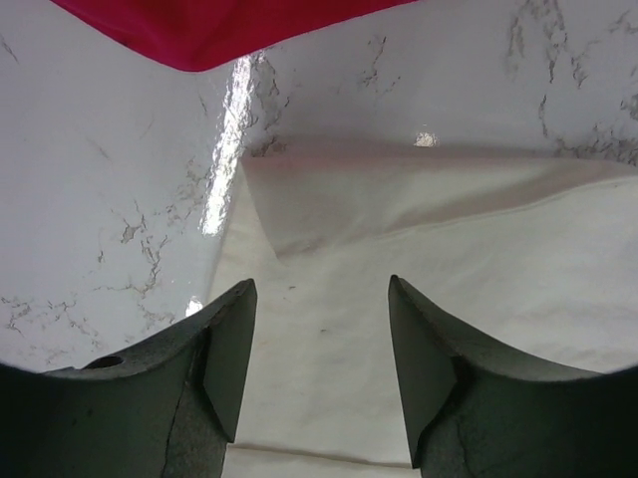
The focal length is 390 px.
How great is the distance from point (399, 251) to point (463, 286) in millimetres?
41

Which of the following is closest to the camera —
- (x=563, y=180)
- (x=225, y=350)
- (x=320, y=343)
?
(x=225, y=350)

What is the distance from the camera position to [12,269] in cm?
19.4

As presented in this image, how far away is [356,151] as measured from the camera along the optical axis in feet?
0.543

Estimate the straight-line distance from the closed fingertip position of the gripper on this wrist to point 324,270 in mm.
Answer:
45

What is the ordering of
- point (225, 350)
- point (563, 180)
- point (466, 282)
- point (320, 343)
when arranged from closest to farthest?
1. point (225, 350)
2. point (563, 180)
3. point (466, 282)
4. point (320, 343)

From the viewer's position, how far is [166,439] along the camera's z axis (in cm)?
6.8

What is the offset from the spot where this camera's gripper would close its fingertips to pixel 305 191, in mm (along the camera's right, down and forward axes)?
(-7, -40, 25)

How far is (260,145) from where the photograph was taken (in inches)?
6.46

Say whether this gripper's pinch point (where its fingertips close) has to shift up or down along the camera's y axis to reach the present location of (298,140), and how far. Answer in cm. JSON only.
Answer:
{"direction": "up", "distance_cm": 6.0}

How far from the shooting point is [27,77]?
0.494 feet

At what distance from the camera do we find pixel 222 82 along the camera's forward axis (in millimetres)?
152

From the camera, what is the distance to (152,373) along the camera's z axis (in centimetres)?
6.6

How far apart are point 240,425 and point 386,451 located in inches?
4.01

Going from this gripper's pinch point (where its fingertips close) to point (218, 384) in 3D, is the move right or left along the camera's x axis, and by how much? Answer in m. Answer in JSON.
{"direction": "left", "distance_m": 0.025}

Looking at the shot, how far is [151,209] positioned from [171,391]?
0.128 meters

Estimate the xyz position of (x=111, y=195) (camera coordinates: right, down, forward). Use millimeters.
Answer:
(-96, -20, 175)

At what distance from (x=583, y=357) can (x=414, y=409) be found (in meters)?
0.172

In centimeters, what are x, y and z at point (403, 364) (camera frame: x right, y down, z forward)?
(2.4, 3.8, 12.0)

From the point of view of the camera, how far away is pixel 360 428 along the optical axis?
25.6 cm

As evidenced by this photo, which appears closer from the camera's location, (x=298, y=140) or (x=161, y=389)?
(x=161, y=389)

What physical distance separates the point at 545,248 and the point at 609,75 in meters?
0.078

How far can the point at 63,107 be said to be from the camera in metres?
0.156

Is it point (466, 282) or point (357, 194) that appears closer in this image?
point (357, 194)

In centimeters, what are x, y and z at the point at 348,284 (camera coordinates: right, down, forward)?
(1.2, 2.2, 19.9)

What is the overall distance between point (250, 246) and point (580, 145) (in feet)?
0.499
